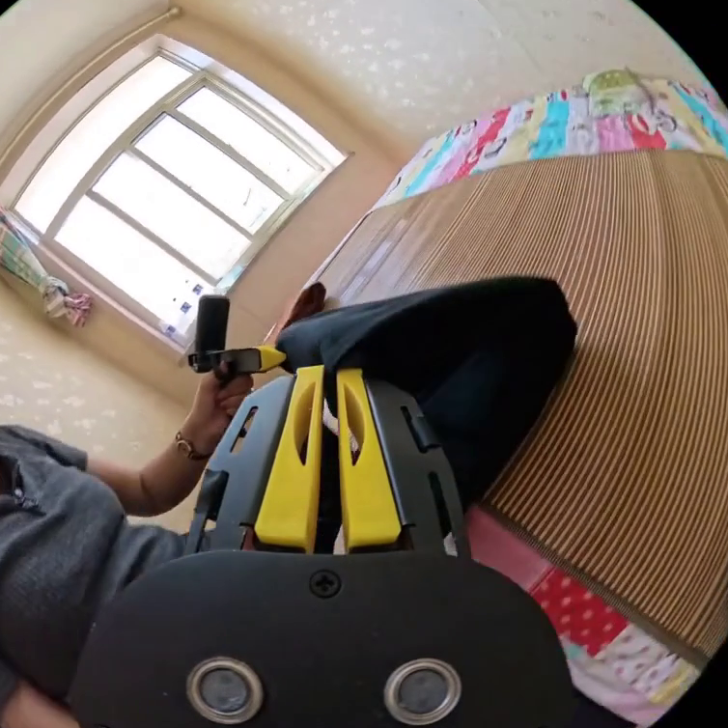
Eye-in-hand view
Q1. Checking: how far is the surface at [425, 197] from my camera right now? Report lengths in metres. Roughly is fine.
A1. 0.8 m

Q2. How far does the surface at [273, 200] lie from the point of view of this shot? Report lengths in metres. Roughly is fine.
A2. 1.6 m

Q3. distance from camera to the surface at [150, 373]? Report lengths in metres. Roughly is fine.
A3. 1.4 m

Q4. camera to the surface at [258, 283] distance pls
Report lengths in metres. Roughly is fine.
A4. 1.5 m

